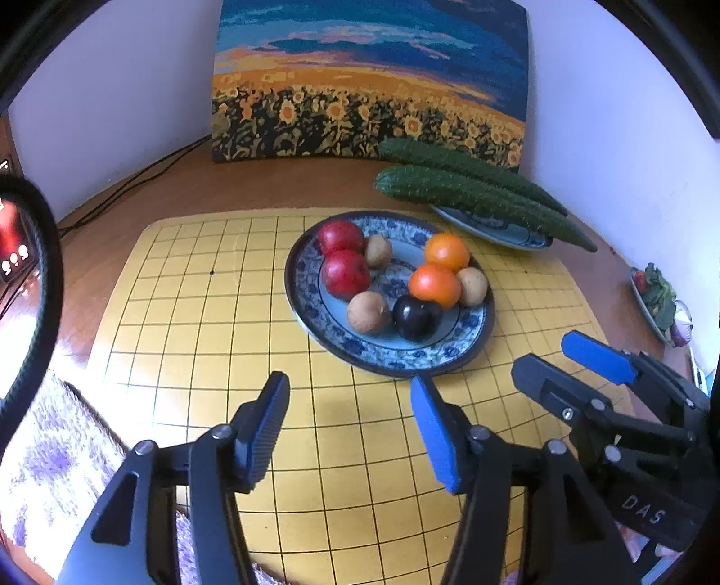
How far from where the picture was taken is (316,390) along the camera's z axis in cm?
14.6

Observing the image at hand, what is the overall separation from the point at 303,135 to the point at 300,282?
24.9 centimetres

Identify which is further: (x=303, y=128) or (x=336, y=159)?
(x=336, y=159)

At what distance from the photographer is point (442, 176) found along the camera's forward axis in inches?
8.20

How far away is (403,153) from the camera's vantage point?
0.919ft

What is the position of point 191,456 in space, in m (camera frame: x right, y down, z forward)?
(-0.045, 0.043, 0.061)

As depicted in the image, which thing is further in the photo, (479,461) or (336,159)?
(336,159)

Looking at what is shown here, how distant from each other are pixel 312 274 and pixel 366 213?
3.15 inches

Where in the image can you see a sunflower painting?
(369, 81)

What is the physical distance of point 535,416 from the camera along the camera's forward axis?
5.72 inches

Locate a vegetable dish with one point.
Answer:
[654, 299]

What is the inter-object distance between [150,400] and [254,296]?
0.10 m

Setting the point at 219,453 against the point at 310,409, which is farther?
the point at 310,409

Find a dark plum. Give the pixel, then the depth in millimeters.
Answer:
(416, 316), 151 millimeters

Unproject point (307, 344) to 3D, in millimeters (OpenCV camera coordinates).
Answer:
(-25, 22, 162)

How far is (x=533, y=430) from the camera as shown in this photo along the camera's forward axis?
0.455 feet

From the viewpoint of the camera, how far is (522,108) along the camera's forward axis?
0.31m

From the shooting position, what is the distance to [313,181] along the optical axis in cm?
28.9

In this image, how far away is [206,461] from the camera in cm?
6.0

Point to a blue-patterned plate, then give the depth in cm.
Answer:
[450,355], 15.6 cm

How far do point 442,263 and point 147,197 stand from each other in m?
0.34
